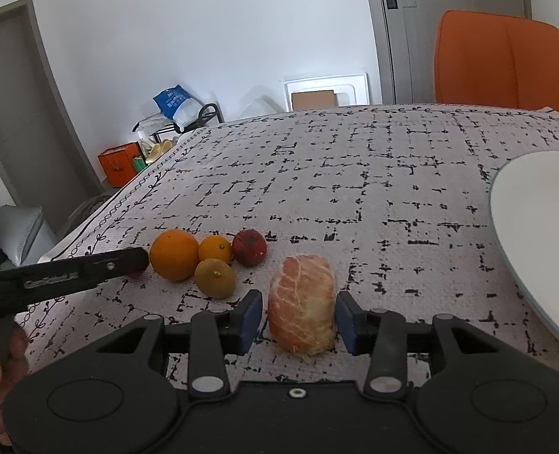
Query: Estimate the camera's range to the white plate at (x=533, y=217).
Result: 6.1 in.
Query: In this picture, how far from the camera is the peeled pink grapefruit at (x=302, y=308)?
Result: 4.9 in.
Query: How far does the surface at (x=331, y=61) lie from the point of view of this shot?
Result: 57.2 in.
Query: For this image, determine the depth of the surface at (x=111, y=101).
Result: 78.8 in.
